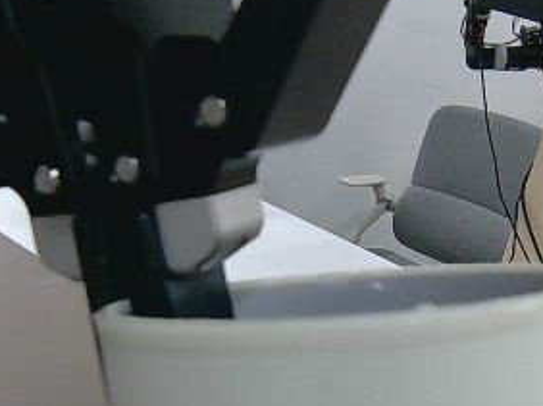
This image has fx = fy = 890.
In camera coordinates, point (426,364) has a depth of 13.3 centimetres.
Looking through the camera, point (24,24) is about 17.8 centimetres away.
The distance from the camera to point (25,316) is 80.5 centimetres.
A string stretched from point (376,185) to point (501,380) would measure 238.8 centimetres.
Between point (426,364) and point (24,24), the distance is 10.2 centimetres.
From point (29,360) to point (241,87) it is 61.5 centimetres.
